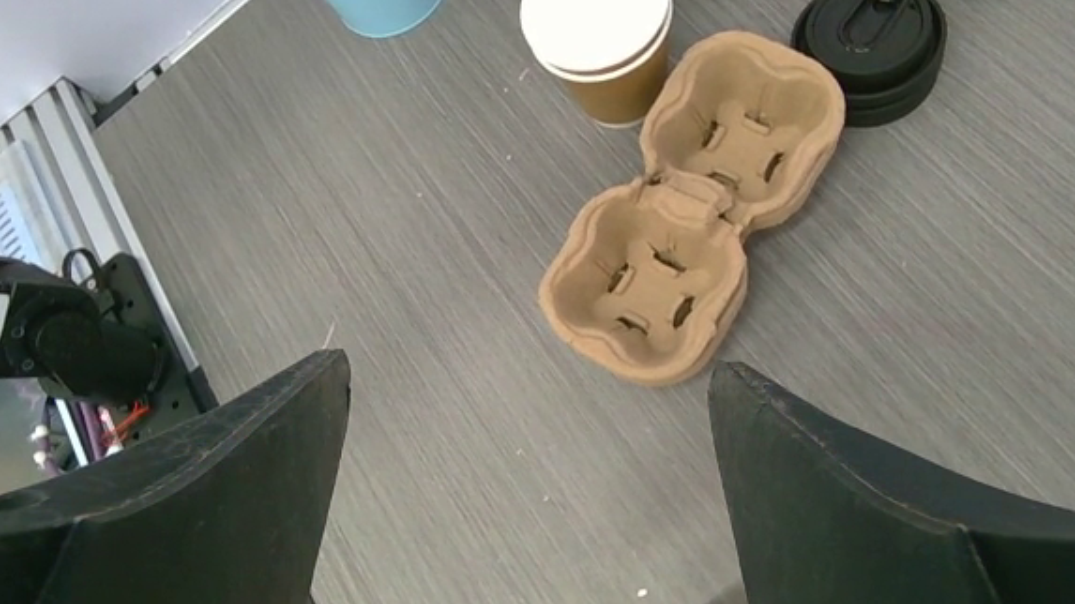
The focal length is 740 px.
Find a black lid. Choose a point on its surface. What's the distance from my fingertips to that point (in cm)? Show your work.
Where the fingertips would meet: at (525, 377), depth ≈ 14.9 cm
Black lid: at (877, 27), depth ≈ 44.0 cm
Ahead = object depth − fingertip depth = 44.0 − 14.9 = 29.1 cm
Right of the fingertips ≈ 20.6 cm
Down from the fingertips ≈ -17.5 cm
Straight-line distance = √(ahead² + right² + down²) = √(29.1² + 20.6² + (-17.5)²) = 39.7 cm
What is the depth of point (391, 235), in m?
0.55
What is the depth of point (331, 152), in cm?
58.2
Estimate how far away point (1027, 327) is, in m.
0.42
